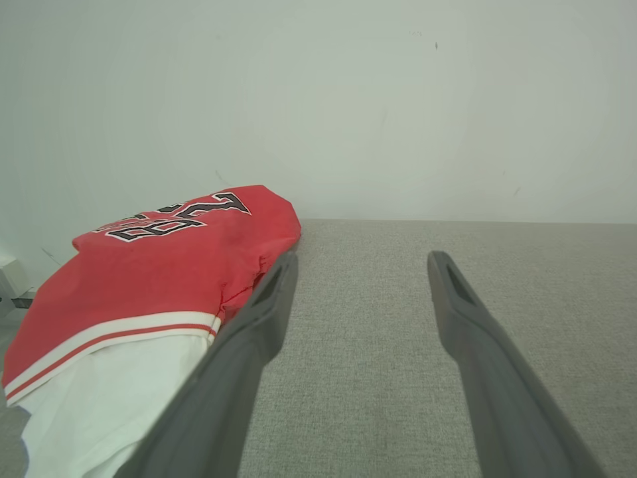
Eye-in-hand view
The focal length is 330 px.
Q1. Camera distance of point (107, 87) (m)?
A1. 0.64 m.

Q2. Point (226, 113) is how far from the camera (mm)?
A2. 620 mm.

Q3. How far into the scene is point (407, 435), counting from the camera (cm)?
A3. 19 cm.

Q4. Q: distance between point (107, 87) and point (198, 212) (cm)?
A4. 45 cm.

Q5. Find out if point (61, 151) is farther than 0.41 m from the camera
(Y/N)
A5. Y.

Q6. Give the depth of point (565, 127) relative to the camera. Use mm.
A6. 526 mm.

